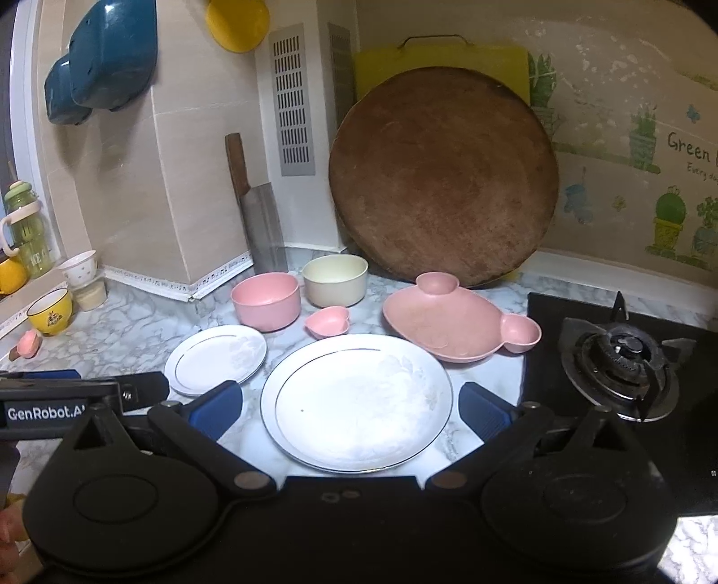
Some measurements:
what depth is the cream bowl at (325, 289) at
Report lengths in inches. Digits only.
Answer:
20.6
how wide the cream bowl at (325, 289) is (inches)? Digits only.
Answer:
4.0
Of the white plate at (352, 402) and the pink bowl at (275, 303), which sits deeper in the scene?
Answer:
pink bowl
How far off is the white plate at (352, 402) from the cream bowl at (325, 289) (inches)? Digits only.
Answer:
8.4
